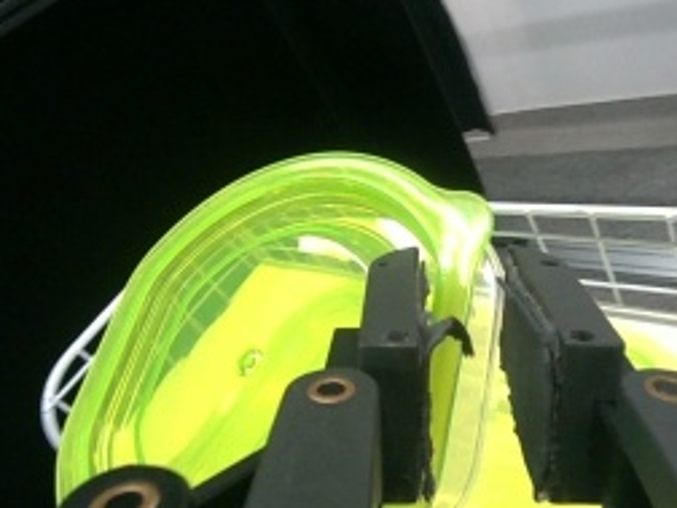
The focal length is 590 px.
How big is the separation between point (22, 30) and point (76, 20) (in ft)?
0.31

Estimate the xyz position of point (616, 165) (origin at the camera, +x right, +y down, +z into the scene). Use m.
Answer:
(0.795, -0.255, 1.587)

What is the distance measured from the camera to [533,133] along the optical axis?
1896mm

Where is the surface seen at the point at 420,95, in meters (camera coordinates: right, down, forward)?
(0.198, -0.377, 1.380)

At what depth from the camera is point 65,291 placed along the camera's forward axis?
3.753ft

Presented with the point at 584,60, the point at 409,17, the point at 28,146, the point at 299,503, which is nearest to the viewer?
the point at 299,503

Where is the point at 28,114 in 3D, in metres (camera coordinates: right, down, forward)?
(-0.526, -0.240, 1.076)

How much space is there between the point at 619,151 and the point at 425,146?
2.004 feet

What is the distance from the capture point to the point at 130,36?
46.49 inches

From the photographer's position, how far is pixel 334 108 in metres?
1.46

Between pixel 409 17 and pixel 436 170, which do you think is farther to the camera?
pixel 436 170

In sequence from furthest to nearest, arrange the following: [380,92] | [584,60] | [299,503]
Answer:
[584,60] → [380,92] → [299,503]

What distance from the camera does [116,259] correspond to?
3.936ft

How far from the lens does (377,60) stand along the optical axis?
4.472 feet

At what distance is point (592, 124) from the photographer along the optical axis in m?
1.76

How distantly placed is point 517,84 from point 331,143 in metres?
0.72

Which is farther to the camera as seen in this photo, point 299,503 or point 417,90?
point 417,90

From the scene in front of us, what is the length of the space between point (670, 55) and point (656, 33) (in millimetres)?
75

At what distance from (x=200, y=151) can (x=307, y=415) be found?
50.53 inches

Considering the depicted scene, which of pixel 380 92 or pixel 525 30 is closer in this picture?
pixel 380 92

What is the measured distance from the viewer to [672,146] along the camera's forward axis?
152.2 cm

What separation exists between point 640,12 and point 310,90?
34.97 inches

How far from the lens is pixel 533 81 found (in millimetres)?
1783
